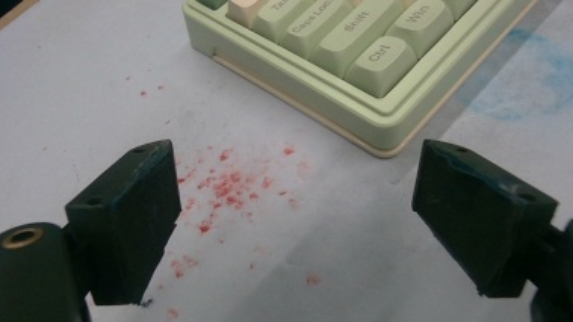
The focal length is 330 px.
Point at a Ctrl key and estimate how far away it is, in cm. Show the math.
Position in the image: (384, 62)
Edges: (360, 87), (405, 42)
Size in the image = sqrt((405 - 360)^2 + (87 - 42)^2) = 64 px
Actual size: about 2.3 cm
Depth = focal length * actual size / size in the image = 330 * 2.3 / 64 = 11.9 cm
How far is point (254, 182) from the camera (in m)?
0.15
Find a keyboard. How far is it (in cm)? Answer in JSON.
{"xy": [365, 61], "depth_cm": 12.2}
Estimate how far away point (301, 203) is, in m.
0.14
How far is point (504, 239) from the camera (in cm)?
7.1
